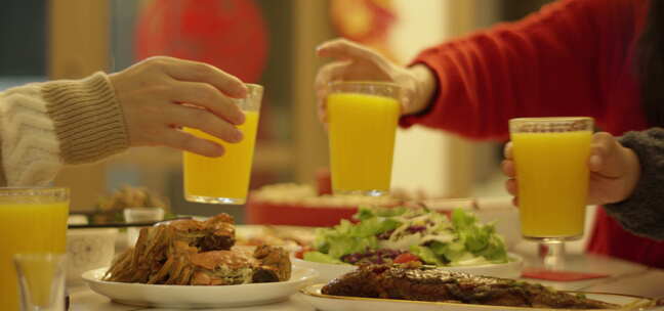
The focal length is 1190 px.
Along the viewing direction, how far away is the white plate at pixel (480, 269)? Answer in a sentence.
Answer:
The camera is 1.27 meters from the white plate at pixel (480, 269).
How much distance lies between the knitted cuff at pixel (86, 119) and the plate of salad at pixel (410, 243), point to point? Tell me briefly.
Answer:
Estimated: 0.39 meters.
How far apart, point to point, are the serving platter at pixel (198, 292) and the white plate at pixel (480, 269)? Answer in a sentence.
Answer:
It comes to 0.31 meters.
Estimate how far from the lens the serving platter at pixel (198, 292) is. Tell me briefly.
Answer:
Approximately 1.15 meters.
